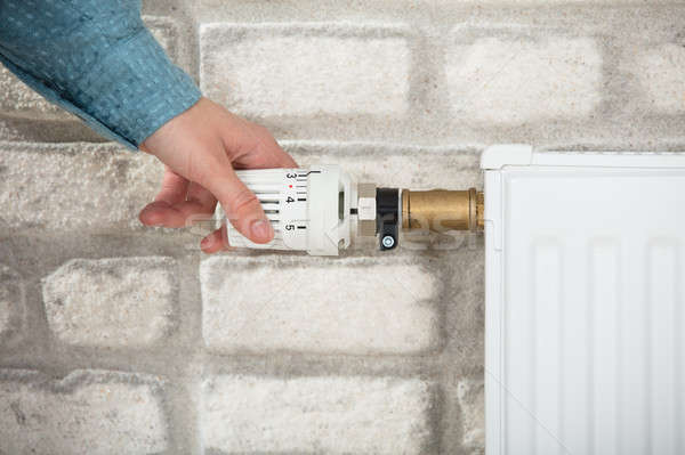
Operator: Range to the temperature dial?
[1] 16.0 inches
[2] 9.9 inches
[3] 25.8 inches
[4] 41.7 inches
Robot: 1
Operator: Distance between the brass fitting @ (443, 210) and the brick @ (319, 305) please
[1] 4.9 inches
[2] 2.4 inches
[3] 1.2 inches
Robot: 1
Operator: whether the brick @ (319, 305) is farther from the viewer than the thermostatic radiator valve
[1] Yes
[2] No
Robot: 1
